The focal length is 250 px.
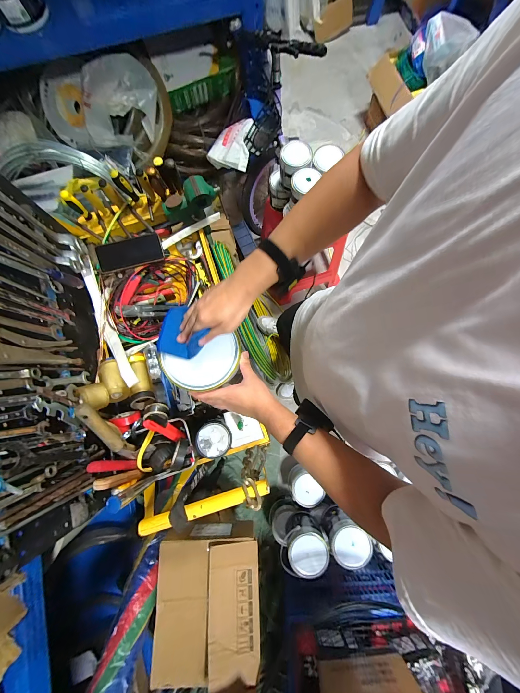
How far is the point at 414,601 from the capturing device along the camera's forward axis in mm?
235

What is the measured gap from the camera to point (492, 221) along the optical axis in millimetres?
154

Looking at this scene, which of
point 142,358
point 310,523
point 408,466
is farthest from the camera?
point 310,523

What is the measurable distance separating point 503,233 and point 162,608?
112.4 centimetres

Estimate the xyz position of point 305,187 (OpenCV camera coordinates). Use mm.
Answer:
(147, -517, 805)

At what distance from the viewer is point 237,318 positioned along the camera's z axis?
1.308 ft

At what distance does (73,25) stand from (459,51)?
4.704ft

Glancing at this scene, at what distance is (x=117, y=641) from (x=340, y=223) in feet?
3.596

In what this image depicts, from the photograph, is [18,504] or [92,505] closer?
[18,504]

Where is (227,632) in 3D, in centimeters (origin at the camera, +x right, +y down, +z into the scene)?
(-9.6, 83.1, 71.7)

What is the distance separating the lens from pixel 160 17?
78.4cm

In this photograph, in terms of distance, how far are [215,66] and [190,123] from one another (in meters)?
0.235

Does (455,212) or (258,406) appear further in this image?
(258,406)

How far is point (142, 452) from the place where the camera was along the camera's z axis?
0.515 metres

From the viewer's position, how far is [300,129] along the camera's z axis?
162.5cm

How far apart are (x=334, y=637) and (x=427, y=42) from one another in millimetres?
2351

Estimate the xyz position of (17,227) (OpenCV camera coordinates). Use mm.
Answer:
(-446, -219, 454)

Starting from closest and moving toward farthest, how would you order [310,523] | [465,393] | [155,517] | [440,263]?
[465,393]
[440,263]
[155,517]
[310,523]

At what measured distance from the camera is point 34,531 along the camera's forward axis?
0.348 meters

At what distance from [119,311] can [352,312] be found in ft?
1.908

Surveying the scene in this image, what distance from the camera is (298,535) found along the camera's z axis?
36.91 inches

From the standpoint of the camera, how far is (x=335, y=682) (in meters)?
0.657

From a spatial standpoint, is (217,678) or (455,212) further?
(217,678)
